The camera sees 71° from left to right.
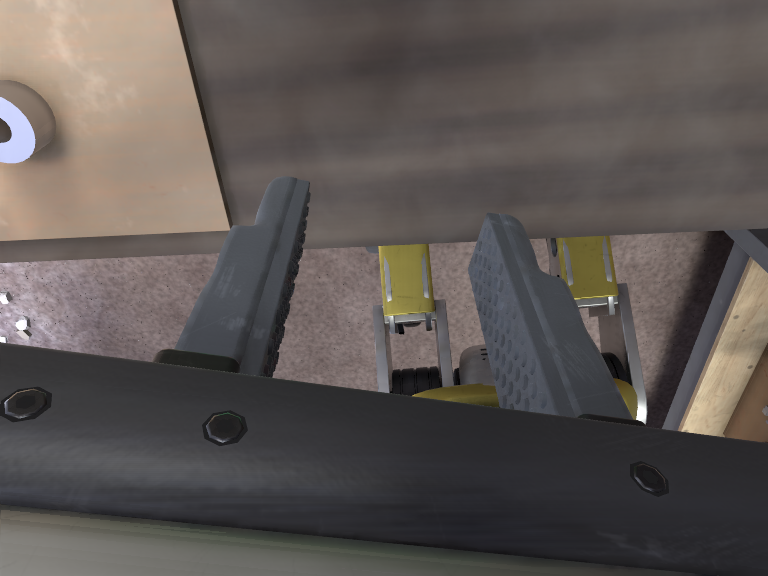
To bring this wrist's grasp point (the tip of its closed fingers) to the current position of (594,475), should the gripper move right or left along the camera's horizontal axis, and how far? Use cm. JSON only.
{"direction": "right", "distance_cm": 2.2}

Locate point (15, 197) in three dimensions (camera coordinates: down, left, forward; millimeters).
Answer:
(-64, 262, 380)

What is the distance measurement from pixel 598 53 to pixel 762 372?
121.9 cm

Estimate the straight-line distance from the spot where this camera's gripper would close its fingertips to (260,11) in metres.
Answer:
0.23

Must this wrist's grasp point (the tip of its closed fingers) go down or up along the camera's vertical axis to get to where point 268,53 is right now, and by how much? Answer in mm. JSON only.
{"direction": "up", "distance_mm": 129}

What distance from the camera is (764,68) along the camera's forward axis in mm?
338

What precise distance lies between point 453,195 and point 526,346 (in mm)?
295

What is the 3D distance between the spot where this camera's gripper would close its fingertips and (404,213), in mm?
250

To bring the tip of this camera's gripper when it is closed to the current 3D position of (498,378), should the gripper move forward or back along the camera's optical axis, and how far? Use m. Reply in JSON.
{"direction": "back", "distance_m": 0.032}

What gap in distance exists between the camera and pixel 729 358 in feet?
4.08

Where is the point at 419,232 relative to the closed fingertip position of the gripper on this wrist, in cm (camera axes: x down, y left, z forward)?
(-2.5, -2.4, 25.6)

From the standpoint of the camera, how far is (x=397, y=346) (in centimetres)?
155.1

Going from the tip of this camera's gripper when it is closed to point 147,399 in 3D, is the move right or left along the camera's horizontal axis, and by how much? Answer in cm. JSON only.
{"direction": "left", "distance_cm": 2.9}

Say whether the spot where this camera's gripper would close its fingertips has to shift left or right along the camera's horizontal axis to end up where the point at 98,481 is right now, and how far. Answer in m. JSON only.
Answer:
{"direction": "left", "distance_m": 0.030}

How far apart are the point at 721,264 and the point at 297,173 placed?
4.511 feet

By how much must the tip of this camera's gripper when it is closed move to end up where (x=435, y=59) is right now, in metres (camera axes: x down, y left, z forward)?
(-0.126, -0.030, 0.183)

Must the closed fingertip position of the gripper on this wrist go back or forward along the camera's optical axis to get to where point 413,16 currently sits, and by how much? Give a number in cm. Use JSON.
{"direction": "forward", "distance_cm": 16.8}

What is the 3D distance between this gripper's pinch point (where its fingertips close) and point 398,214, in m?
0.25

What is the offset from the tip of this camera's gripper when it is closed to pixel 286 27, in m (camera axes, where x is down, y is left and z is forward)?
(-0.141, 0.062, 0.172)

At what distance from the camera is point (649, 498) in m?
0.06
